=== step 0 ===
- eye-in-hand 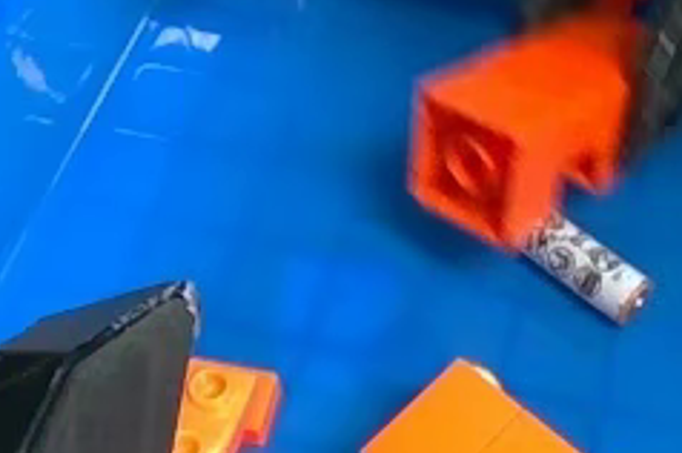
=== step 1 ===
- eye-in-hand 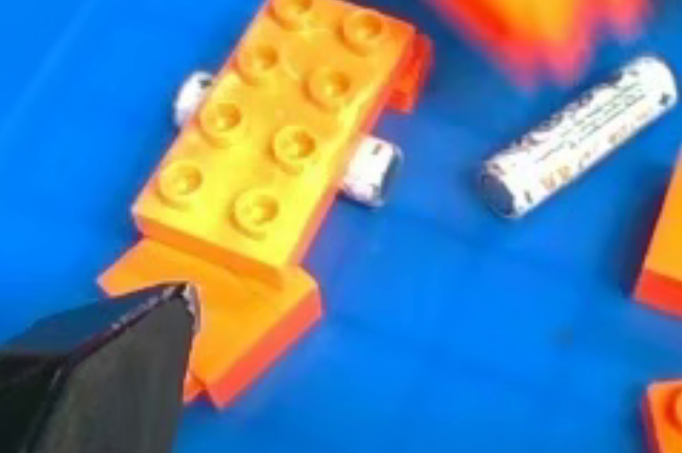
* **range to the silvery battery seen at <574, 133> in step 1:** 21.6 centimetres
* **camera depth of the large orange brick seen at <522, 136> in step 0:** 23.9 centimetres
